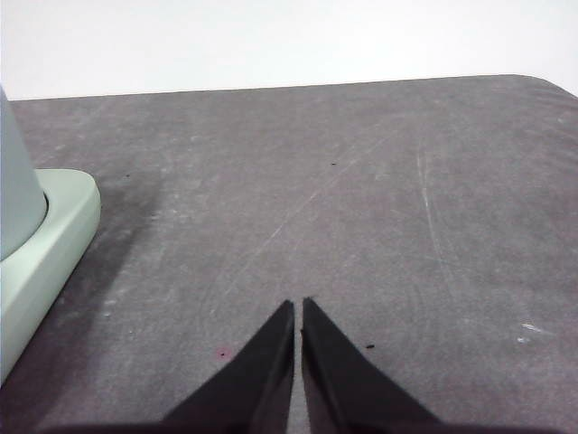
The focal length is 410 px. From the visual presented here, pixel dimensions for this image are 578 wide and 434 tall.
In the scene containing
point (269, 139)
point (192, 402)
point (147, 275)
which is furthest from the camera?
point (269, 139)

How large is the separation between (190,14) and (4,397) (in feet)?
1.87

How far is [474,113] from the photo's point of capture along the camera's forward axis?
0.56 metres

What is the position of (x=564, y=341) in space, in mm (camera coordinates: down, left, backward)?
(77, -163, -249)

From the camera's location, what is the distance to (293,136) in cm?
51.5

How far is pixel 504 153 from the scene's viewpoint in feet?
1.51

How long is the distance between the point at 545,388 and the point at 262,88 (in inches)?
23.22

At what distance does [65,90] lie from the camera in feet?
2.22

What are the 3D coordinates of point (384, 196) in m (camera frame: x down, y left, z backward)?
(-0.018, -0.085, -0.392)

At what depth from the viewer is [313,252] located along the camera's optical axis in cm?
32.5

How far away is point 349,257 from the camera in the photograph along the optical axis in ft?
1.05

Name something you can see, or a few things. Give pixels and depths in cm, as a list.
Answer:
- dark grey table (316, 199): 39.1 cm
- pot (17, 181): 25.3 cm

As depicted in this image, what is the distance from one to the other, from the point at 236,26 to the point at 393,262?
1.611 ft

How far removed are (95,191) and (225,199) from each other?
0.384 ft

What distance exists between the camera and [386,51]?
2.184 ft

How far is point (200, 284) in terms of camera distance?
0.30 m

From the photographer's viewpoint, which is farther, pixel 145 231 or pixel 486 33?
pixel 486 33

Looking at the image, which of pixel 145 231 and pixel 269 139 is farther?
pixel 269 139
